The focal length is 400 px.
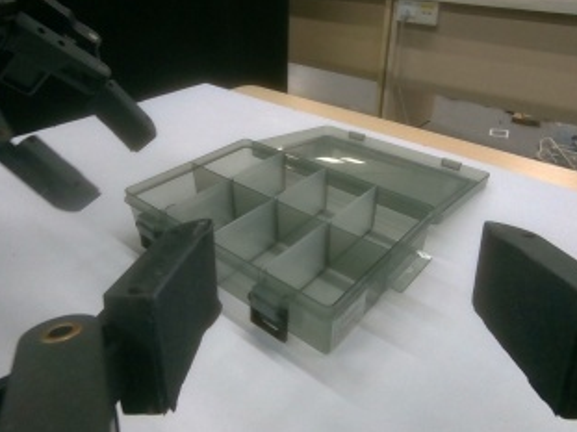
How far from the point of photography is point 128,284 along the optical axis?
67 millimetres

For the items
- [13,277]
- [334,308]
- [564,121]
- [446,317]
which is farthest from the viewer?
[564,121]

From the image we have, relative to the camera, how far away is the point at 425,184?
390mm

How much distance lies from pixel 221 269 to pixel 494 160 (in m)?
0.384

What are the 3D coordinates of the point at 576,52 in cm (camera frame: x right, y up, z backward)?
(97.2, 55.2, -130.5)

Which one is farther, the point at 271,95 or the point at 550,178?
the point at 271,95

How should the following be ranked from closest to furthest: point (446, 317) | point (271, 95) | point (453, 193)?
point (446, 317) < point (453, 193) < point (271, 95)

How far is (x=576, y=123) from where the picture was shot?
1.413 meters

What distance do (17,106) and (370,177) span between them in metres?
0.760

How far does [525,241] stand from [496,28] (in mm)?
1647

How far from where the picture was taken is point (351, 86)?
6.810 ft

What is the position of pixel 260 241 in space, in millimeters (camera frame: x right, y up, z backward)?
(-20, -19, -303)

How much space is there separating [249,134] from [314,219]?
253mm

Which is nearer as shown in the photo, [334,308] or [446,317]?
[334,308]

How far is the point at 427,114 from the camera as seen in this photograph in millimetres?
2137

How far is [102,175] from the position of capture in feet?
1.378

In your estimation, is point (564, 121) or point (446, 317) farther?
point (564, 121)

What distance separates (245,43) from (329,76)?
98.1 cm

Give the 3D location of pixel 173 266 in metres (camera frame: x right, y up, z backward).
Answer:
(-0.020, -0.009, -0.073)

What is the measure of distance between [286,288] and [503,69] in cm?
159.5

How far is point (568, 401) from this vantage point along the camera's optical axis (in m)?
0.070

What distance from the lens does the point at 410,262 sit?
252 mm

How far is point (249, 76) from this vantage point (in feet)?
4.354
